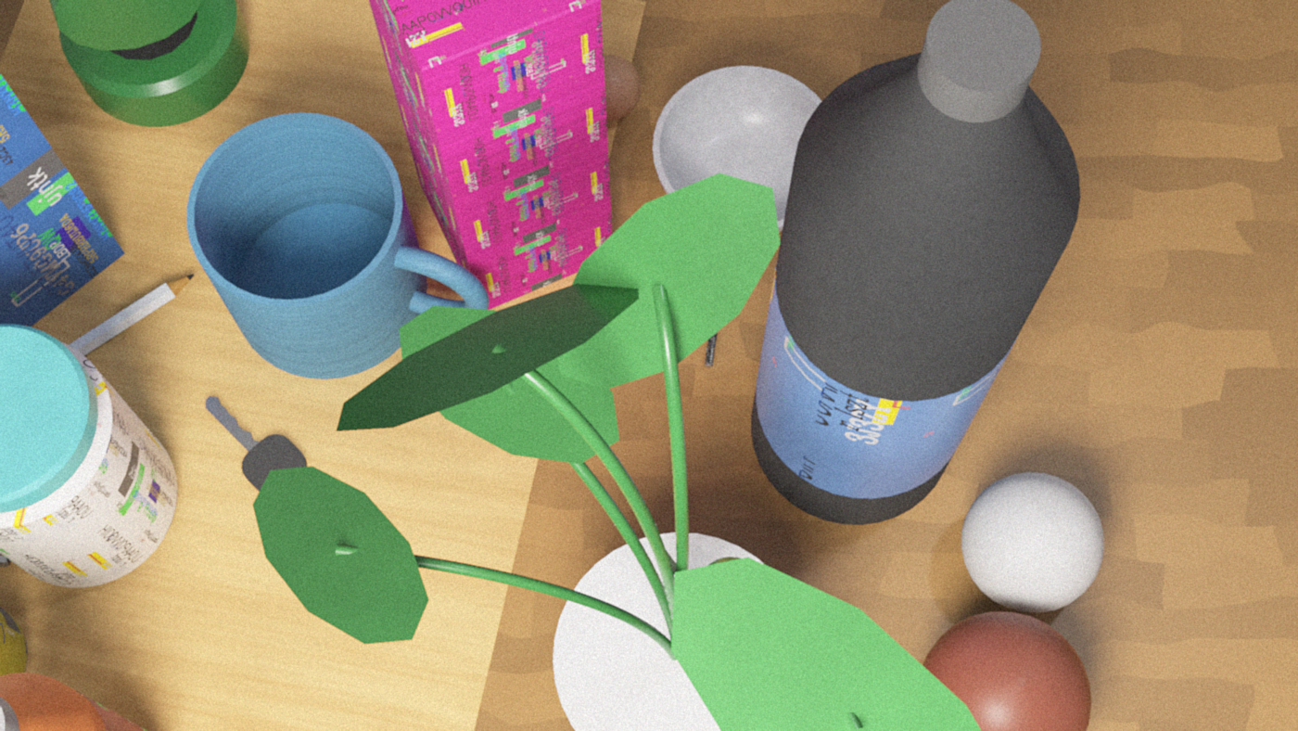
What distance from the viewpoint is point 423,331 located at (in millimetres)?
531

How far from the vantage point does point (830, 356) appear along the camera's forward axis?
0.56 meters

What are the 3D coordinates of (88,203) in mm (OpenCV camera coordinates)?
(-238, -69, 712)

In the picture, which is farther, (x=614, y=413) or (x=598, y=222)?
(x=598, y=222)

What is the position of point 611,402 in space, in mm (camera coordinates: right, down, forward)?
(-11, 11, 488)

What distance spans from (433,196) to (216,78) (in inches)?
4.99

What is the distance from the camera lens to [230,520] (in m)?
0.72

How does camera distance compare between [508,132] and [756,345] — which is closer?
[508,132]

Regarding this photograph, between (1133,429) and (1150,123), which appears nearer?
(1133,429)

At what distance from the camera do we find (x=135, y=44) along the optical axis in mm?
726

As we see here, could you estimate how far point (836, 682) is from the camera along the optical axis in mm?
321

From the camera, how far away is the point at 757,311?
75.1cm

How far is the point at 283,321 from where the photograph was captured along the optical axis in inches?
26.68

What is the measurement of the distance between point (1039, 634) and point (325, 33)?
43.2 centimetres

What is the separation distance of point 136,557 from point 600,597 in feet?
0.69

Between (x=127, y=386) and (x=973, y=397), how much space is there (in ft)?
1.22

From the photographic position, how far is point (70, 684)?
0.69 metres

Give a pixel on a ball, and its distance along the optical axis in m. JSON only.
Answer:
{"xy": [1013, 673], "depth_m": 0.626}
